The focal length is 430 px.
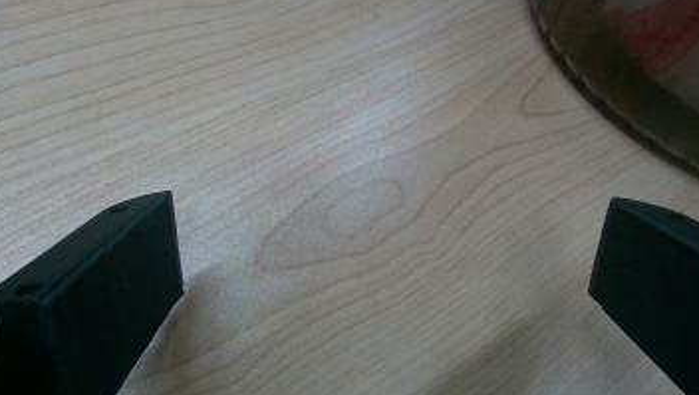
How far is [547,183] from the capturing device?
0.423 ft

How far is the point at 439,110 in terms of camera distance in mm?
138

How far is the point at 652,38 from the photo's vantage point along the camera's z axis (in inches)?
4.96

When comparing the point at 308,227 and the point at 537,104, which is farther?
the point at 537,104

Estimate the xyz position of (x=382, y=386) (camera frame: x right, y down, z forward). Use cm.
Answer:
(0.7, 4.2, 9.6)

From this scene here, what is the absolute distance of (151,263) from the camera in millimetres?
76

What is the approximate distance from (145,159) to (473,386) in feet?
0.329

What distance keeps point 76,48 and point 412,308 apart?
0.414ft

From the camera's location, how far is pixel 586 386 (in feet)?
0.332

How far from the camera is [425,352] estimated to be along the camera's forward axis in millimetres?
101

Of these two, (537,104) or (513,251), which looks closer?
(513,251)

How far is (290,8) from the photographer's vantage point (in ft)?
0.500

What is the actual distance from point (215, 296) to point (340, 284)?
1.17 inches

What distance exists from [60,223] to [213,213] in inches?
1.43

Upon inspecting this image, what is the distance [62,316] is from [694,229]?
0.099m

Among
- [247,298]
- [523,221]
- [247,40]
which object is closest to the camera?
[247,298]

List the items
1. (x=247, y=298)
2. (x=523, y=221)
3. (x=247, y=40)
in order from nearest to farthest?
(x=247, y=298) < (x=523, y=221) < (x=247, y=40)

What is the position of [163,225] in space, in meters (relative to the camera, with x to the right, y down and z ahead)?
(-0.034, 0.005, 0.079)

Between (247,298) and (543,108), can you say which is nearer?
(247,298)

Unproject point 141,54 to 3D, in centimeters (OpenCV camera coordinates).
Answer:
(-6.5, -4.5, 13.3)

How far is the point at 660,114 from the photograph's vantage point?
0.134 meters

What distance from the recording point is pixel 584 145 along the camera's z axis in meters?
0.139

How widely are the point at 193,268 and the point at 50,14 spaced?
10.2cm
